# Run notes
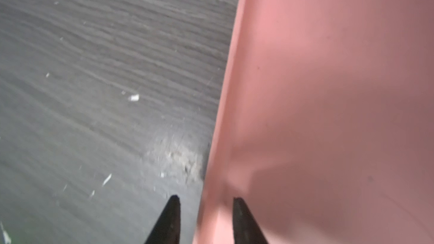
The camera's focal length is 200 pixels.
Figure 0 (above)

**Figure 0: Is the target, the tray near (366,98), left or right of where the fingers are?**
right

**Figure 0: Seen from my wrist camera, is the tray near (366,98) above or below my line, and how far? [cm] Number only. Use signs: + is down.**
-5

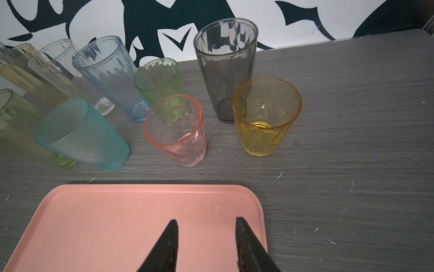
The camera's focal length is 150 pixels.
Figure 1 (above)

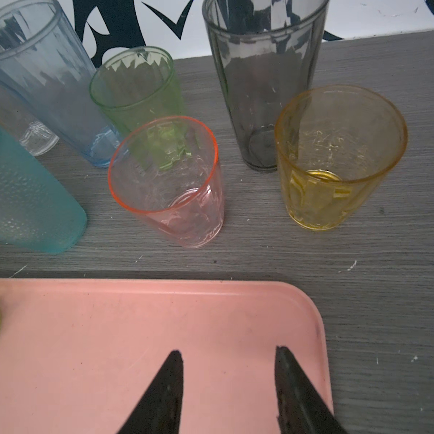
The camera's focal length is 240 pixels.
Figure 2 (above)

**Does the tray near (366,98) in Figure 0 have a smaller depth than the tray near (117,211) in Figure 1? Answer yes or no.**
yes

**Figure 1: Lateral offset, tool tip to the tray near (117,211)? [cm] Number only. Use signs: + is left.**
14

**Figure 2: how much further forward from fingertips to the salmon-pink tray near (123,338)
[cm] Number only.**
9

